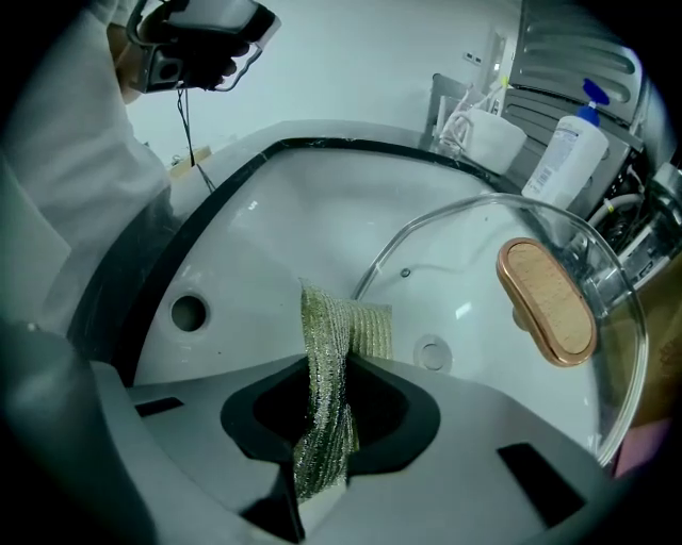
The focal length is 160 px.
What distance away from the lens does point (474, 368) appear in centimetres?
16.0

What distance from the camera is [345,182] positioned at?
205 mm

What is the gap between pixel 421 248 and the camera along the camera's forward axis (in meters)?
0.22

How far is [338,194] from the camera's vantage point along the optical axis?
0.694 ft

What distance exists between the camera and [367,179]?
202 millimetres

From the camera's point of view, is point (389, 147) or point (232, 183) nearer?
point (232, 183)

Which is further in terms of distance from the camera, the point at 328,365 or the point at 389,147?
the point at 389,147

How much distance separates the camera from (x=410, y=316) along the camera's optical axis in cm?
20.0

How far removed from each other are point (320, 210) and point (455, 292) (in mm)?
228

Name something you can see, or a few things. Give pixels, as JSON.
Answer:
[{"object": "yellow-green mesh scrubbing cloth", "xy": [330, 318]}, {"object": "round glass pot lid", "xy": [481, 246]}]

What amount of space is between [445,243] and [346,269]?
156 millimetres

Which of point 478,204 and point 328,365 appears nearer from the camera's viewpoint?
point 328,365

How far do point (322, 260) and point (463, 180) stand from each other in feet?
0.80

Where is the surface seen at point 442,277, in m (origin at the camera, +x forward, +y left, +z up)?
(0.213, -0.152, -0.008)

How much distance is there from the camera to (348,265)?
20.2 centimetres

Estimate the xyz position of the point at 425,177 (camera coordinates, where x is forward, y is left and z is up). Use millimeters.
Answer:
(195, -123, 136)

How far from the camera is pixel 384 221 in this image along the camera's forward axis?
0.708 ft

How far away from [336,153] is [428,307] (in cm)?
24.4
